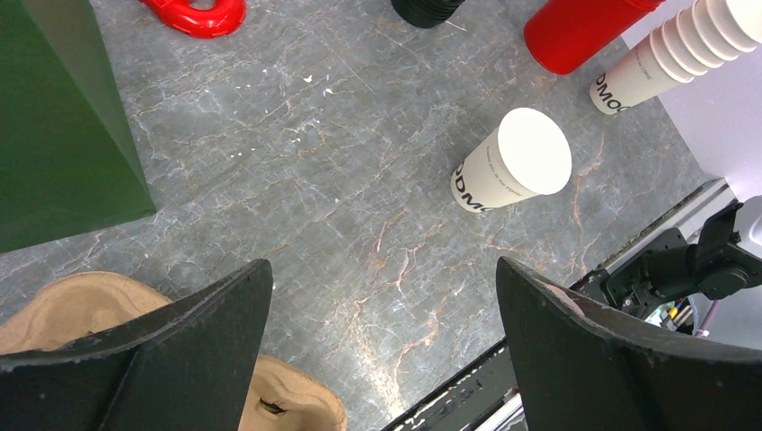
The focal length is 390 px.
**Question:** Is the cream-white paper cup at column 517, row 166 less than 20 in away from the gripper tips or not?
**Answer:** yes

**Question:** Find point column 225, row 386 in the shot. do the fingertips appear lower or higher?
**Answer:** higher

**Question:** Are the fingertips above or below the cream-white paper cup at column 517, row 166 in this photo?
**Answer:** below

